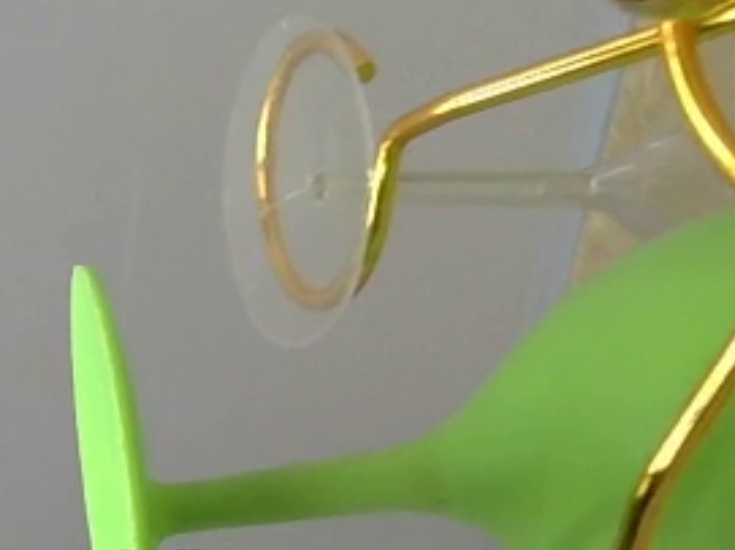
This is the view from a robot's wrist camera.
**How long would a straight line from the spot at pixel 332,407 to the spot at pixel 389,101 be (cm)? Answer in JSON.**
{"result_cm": 15.9}

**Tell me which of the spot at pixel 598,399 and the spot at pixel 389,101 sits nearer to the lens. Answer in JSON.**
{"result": "spot at pixel 598,399"}

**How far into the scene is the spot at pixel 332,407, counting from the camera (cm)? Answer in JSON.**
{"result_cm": 55.8}

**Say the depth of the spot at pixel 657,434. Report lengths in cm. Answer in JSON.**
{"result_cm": 14.4}

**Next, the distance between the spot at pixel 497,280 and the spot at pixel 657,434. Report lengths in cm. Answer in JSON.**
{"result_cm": 44.0}

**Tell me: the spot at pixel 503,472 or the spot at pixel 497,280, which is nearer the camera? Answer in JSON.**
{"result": "spot at pixel 503,472"}

